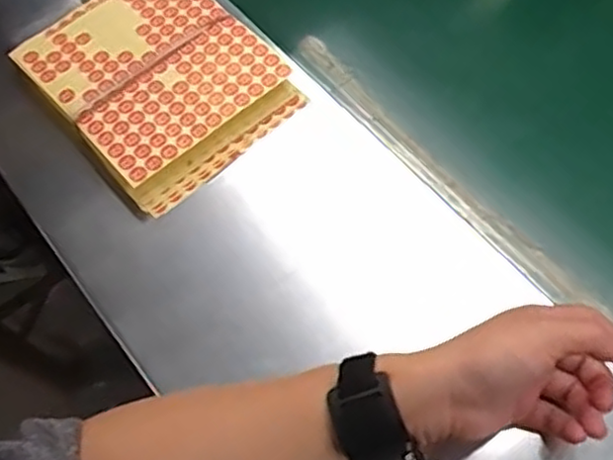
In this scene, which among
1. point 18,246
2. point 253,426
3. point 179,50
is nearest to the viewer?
point 253,426

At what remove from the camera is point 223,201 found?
0.518m

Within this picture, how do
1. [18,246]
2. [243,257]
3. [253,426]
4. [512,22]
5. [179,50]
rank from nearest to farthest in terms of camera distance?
[253,426]
[243,257]
[179,50]
[512,22]
[18,246]

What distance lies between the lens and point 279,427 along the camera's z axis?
0.391m

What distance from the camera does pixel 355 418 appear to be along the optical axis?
376mm

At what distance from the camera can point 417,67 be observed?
0.853m

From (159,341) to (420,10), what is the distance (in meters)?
0.567

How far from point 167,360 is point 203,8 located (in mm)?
293

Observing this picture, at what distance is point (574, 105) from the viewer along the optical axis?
0.821 meters

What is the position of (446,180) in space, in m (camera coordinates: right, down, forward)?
(0.108, -0.038, 0.529)

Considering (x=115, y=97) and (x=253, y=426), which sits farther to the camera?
(x=115, y=97)

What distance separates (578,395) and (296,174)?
0.833 feet

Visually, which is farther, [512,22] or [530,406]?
[512,22]

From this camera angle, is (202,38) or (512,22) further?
(512,22)

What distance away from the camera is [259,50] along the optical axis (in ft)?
1.813

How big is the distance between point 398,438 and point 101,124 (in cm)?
31.8

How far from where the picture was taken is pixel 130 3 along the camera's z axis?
22.78 inches

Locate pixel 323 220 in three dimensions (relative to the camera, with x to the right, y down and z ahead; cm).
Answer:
(1.3, -0.8, 53.0)

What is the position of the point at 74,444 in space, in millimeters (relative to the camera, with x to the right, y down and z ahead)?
(-127, 117, 383)

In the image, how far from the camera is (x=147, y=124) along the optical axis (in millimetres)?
522

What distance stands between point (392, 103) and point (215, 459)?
58.3 cm

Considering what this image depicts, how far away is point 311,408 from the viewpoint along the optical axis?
1.279 feet

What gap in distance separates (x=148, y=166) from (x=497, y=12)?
1.681ft
